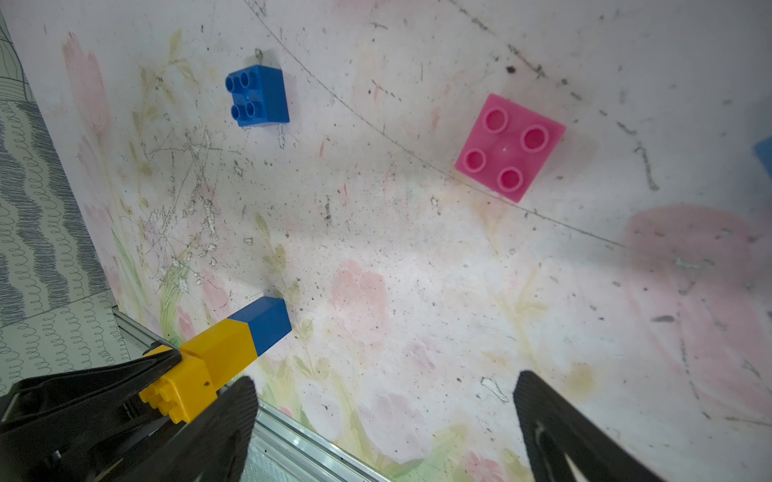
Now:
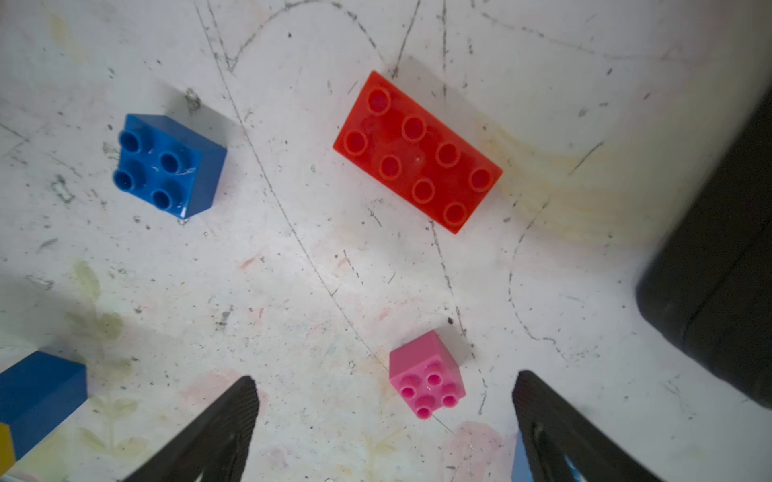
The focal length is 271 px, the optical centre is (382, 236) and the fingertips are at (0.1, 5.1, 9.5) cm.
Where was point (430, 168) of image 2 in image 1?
out of view
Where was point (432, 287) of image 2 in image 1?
[466, 46]
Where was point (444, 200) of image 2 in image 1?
out of view
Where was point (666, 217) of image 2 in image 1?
out of view
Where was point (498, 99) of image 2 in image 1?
out of view
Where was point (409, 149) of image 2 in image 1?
out of view
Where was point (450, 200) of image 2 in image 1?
out of view
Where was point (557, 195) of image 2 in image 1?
out of view
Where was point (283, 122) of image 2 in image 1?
[297, 16]
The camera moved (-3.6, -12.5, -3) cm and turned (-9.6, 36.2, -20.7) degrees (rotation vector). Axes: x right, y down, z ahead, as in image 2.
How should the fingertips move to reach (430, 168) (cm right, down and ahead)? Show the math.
In image 1: out of view, so can't triangulate
Estimated depth ≈ 11.5 cm
Right of the camera ≈ 2.0 cm
Down from the camera ≈ -2.7 cm
Offset = (right, down, depth) − fingertips = (2.0, -2.7, 11.5) − (0.1, 5.1, 9.5) = (1.9, -7.8, 2.0) cm
Between the fingers? no
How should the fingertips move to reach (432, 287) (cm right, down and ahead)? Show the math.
In image 1: (466, 46)
Lens distortion: small
Without the rotation = (466, 46) rotated by (9.6, -36.2, 20.7) degrees = (368, 2)
Disparity in y = 2 − 287 = -285 px
Pixels from centre = 2 − 236 = -234 px
Depth = (focal length × move down − pixels from centre × move ahead) ÷ disparity = (271 × (-12.5) − (-234) × (-3)) ÷ (-285) = (-3387.5 − 702) ÷ (-285) = -4089.5 ÷ (-285) = 14.3 cm
Right of the camera ≈ 2.7 cm
Down from the camera ≈ 2.5 cm
Offset = (right, down, depth) − fingertips = (2.7, 2.5, 14.3) − (0.1, 5.1, 9.5) = (2.6, -2.6, 4.8) cm
Between the fingers? no
